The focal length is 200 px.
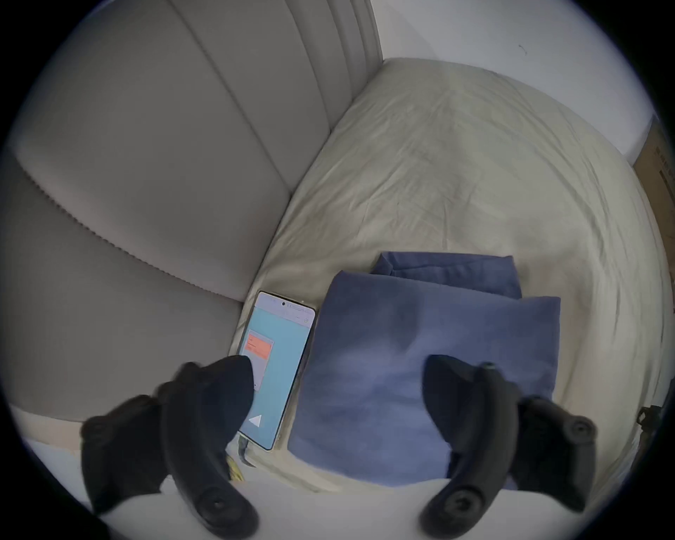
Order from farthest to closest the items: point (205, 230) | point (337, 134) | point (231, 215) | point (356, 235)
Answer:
point (337, 134), point (356, 235), point (231, 215), point (205, 230)

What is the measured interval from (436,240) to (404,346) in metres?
0.12

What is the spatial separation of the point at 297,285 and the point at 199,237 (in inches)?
4.46

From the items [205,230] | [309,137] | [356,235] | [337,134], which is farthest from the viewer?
[337,134]

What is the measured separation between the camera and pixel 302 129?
0.775 feet

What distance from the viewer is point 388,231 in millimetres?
214

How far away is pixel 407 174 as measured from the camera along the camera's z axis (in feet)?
0.78

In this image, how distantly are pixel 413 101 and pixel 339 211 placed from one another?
0.33m

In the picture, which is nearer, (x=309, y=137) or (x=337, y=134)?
(x=309, y=137)

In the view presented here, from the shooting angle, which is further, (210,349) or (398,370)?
(210,349)

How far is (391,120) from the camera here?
0.952 feet

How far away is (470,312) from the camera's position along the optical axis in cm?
15.5

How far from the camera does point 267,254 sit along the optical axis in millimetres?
245

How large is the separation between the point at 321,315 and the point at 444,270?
0.13 m

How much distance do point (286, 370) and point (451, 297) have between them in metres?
0.17

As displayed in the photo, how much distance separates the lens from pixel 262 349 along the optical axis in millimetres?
194

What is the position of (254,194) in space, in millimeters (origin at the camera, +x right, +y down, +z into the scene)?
(-93, -86, 201)

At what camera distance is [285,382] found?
17.7cm

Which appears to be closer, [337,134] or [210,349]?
[210,349]

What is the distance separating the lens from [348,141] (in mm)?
293

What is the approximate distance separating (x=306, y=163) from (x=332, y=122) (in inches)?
4.55

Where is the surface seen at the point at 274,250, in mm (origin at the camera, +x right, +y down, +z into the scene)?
(-80, -26, 244)

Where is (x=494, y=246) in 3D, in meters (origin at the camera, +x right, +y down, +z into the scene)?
(0.172, -0.026, 0.175)
